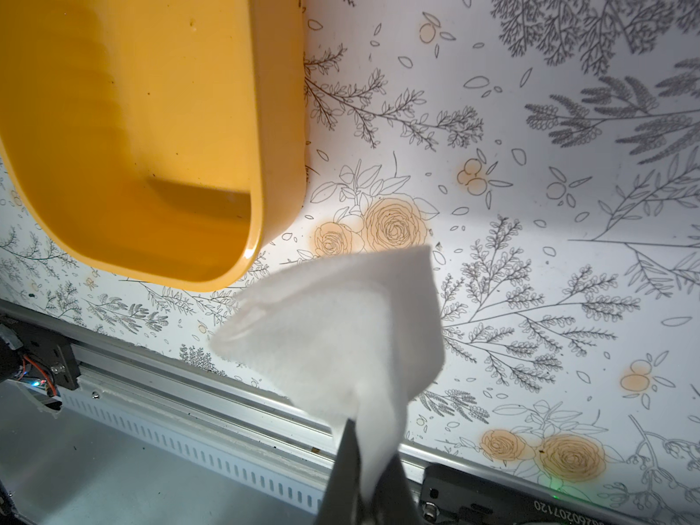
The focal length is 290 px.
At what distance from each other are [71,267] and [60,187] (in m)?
0.157

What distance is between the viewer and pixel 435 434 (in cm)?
21.6

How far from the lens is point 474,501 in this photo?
220 mm

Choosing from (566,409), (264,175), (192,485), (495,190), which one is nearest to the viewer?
(264,175)

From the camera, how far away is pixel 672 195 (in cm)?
12.7

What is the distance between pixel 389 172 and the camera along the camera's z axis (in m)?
0.166

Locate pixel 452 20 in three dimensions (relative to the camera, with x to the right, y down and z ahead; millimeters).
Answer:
(47, -104, 134)

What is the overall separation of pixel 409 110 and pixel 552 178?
78mm

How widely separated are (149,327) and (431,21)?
0.320 m

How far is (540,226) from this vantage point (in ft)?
0.488

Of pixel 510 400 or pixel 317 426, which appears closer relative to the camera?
pixel 510 400

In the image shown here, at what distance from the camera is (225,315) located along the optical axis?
24.9 centimetres

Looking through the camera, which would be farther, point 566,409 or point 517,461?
point 517,461

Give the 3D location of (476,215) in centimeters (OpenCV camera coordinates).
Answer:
(6.9, -2.4, 15.8)

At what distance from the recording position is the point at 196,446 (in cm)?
33.3

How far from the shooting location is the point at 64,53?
179mm

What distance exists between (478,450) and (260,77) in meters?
0.248
